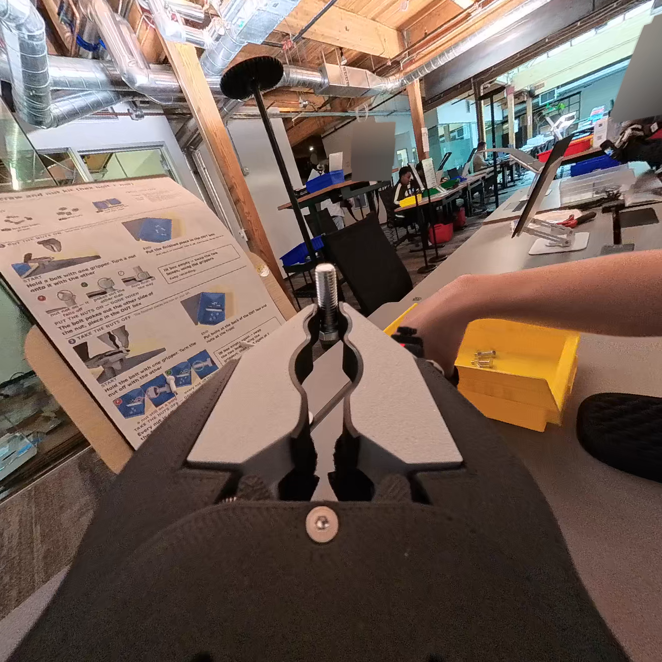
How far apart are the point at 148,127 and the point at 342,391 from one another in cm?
437.7

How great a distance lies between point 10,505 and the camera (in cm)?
179.9

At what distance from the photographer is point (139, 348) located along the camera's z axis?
369mm

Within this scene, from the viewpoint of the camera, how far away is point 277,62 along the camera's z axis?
162.0 cm

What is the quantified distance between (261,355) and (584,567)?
14.45 inches

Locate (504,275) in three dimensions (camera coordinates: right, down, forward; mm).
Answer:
(215, -69, 344)

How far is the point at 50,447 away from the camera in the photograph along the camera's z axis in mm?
2084

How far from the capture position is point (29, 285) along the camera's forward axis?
324mm

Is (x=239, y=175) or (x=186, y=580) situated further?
(x=239, y=175)

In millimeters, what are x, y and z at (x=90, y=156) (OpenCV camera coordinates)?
(-2660, -1938, 3076)

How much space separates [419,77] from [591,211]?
5.331 metres

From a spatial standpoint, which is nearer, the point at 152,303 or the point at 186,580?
the point at 186,580

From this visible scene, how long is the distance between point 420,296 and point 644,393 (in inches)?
27.24

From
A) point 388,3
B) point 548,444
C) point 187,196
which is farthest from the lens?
point 388,3

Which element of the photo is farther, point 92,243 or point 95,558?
point 92,243

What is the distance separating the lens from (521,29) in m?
4.237

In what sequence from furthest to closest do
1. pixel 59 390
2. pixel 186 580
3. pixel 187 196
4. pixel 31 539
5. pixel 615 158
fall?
pixel 615 158 > pixel 31 539 > pixel 187 196 > pixel 59 390 > pixel 186 580

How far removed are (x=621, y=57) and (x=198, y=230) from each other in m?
7.326

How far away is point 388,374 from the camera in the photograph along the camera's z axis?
89 millimetres

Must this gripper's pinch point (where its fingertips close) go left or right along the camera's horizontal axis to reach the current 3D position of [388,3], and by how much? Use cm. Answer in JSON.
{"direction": "right", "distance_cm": 84.0}

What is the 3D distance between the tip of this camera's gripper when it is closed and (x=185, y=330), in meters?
0.331

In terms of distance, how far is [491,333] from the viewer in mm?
555

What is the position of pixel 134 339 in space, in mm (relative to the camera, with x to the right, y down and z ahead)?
(-260, 11, 367)

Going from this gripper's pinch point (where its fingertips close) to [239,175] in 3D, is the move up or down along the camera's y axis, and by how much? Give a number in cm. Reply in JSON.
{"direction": "up", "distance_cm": 157.7}

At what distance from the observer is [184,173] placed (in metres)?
3.675

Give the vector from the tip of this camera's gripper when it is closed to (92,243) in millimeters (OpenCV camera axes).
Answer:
(-323, -105, 225)

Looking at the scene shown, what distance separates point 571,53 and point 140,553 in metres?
7.584
